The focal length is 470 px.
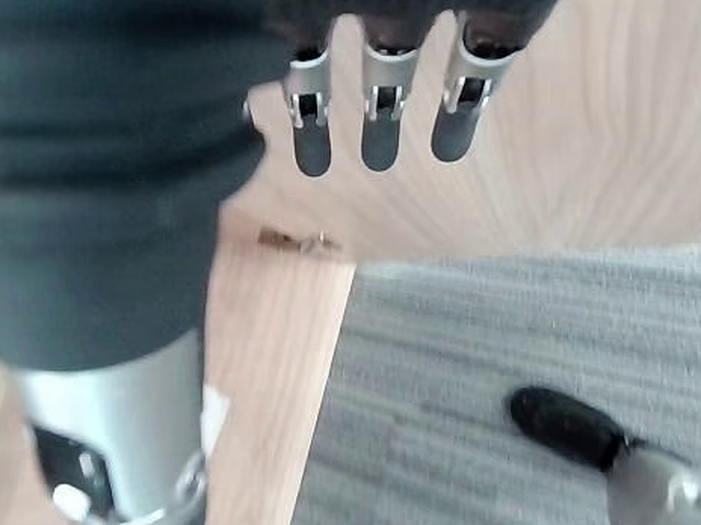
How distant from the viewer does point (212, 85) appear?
5.3 centimetres

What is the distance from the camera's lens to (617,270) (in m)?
0.617

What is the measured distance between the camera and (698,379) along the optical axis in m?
0.561

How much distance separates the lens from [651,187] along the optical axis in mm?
352

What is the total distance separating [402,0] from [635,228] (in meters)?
0.501

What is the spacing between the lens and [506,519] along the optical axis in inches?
22.64

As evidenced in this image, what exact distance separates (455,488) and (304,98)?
573 millimetres

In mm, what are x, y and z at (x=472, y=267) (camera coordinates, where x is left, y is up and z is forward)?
(-158, -8, 661)

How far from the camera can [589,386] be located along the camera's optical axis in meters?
0.589

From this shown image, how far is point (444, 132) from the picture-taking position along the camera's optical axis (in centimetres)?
17.6

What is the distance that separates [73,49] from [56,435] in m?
0.053

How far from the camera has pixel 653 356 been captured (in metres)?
0.580

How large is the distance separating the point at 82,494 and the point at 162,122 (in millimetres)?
59

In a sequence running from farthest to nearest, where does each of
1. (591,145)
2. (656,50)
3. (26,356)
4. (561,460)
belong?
(561,460) → (591,145) → (656,50) → (26,356)

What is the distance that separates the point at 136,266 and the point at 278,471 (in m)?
0.648

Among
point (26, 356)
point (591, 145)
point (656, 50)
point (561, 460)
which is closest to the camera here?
point (26, 356)

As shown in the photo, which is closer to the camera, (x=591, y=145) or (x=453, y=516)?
(x=591, y=145)

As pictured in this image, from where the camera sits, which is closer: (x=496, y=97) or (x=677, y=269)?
(x=496, y=97)

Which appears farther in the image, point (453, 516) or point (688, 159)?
point (453, 516)

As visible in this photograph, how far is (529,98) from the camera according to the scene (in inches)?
9.91

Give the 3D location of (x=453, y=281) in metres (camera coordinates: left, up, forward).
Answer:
(-0.136, -0.026, 0.663)

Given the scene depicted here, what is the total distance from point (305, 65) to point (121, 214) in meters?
0.104

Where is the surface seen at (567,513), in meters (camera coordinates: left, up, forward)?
(-0.240, -0.283, 0.558)
